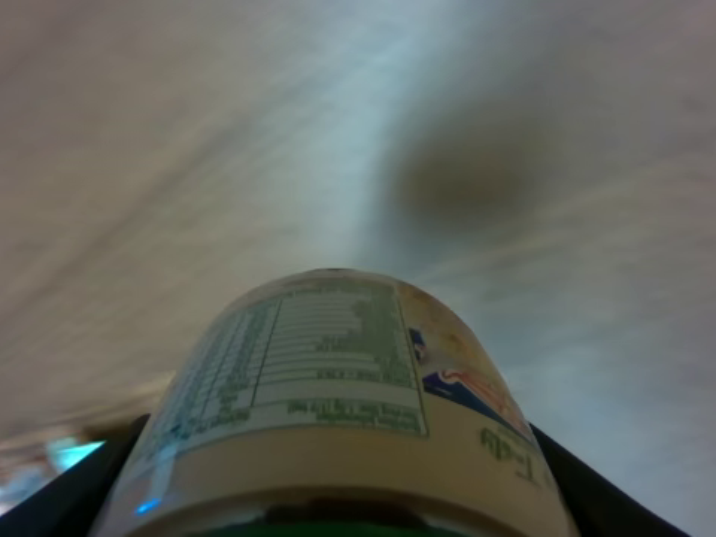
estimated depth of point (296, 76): 247 millimeters
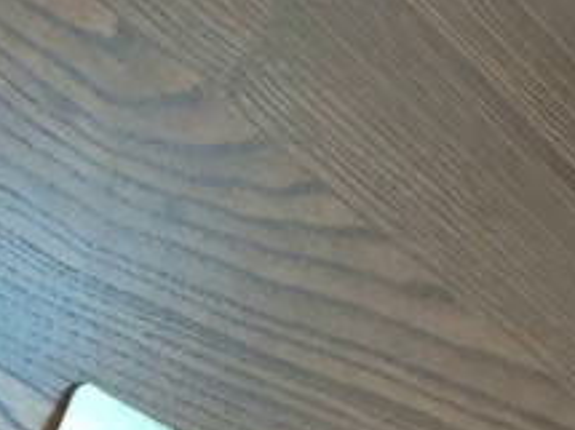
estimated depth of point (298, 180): 338 millimeters
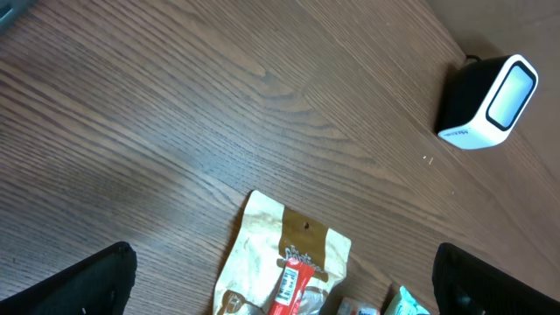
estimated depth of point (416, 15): 408 millimeters
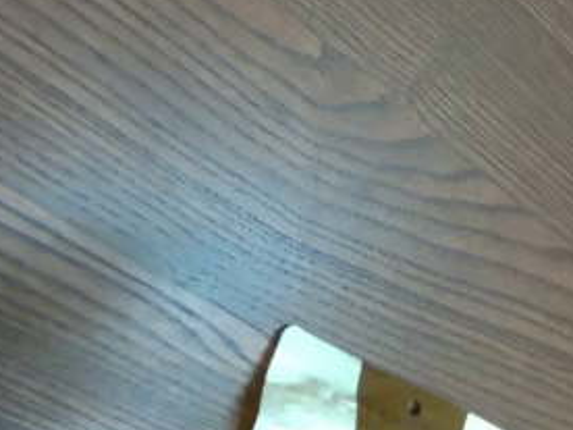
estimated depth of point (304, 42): 296 millimeters
